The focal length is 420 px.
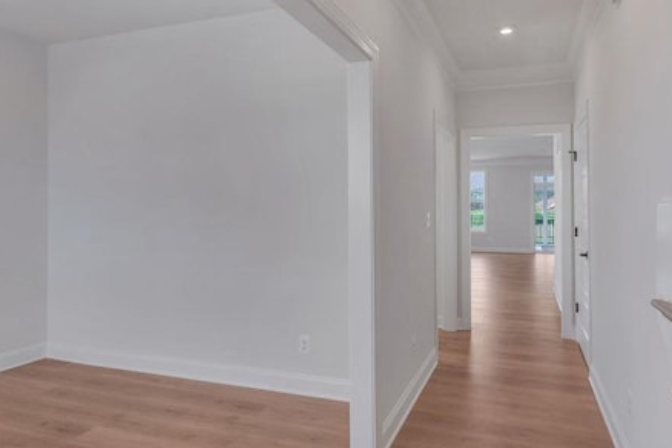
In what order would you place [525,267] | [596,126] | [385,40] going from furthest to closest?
[525,267], [596,126], [385,40]

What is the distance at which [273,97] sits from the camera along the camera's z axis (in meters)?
3.09

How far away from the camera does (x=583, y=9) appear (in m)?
2.79

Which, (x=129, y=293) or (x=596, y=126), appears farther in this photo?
(x=129, y=293)

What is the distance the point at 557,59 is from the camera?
3.79m

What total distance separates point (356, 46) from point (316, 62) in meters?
1.02

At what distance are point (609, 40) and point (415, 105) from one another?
4.18 ft

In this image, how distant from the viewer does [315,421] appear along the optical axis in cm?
267

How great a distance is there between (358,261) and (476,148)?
7.93 m

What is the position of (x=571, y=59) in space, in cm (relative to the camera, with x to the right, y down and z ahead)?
(227, -158, 373)

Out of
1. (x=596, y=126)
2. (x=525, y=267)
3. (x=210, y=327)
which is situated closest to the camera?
(x=596, y=126)

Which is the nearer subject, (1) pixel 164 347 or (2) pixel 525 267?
(1) pixel 164 347

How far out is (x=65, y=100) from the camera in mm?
3945

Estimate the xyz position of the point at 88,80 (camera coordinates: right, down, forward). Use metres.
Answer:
(-2.08, -1.23, 3.81)

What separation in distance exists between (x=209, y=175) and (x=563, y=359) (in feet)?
10.9

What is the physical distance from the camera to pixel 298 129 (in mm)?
3025

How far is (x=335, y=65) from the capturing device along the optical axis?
2891 millimetres

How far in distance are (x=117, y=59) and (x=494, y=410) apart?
396 centimetres

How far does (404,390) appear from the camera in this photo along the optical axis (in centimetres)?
268

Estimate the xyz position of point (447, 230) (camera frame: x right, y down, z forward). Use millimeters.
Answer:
(1208, 72, 4360)

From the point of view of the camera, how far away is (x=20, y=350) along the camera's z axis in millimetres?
3922

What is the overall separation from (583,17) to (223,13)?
8.78ft

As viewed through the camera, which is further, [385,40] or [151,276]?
[151,276]
